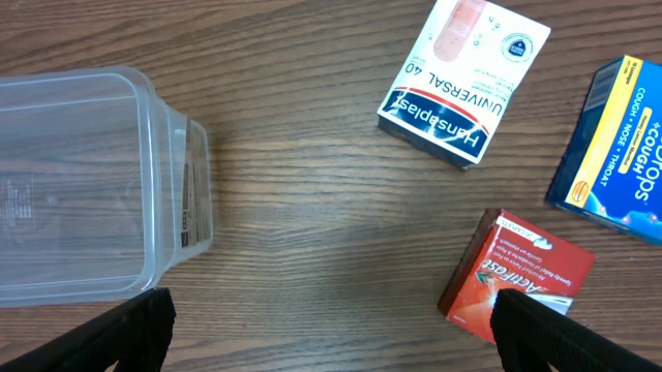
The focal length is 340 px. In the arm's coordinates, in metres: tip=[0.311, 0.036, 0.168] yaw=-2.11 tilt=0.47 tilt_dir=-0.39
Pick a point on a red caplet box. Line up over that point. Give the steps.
Red caplet box: at (518, 257)
Going straight down, the gripper lands at: (345, 235)
Error right in the image ≈ 0.120 m
Error up in the image ≈ -0.010 m
Image right, in the arm's axes = (cos(yaw), sin(yaw)) = (cos(-2.11), sin(-2.11)) = (-0.513, -0.858)
Image up, in the arm's axes = (-sin(yaw), cos(yaw)) = (0.858, -0.513)
Move = error right × image right + error up × image up = 0.120 × (-0.513, -0.858) + (-0.010) × (0.858, -0.513) = (-0.070, -0.098) m
Goal = tip + move = (0.311, 0.036) + (-0.070, -0.098) = (0.241, -0.062) m
Distance to move = √((-0.070)² + (-0.098)²) = 0.120 m
Lined up to begin with (within 0.02 m)? 0.120 ≥ 0.02, so no
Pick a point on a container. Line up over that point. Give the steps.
Container: at (107, 220)
Going straight down, the gripper lands at: (345, 235)
Error right in the image ≈ -0.209 m
Error up in the image ≈ 0.009 m
Image right, in the arm's axes = (cos(yaw), sin(yaw)) = (cos(-2.11), sin(-2.11)) = (-0.513, -0.858)
Image up, in the arm's axes = (-sin(yaw), cos(yaw)) = (0.858, -0.513)
Move = error right × image right + error up × image up = -0.209 × (-0.513, -0.858) + 0.009 × (0.858, -0.513) = (0.115, 0.175) m
Goal = tip + move = (0.311, 0.036) + (0.115, 0.175) = (0.426, 0.211) m
Distance to move = √(0.115² + 0.175²) = 0.209 m
Lined up to begin with (within 0.02 m)? 0.209 ≥ 0.02, so no
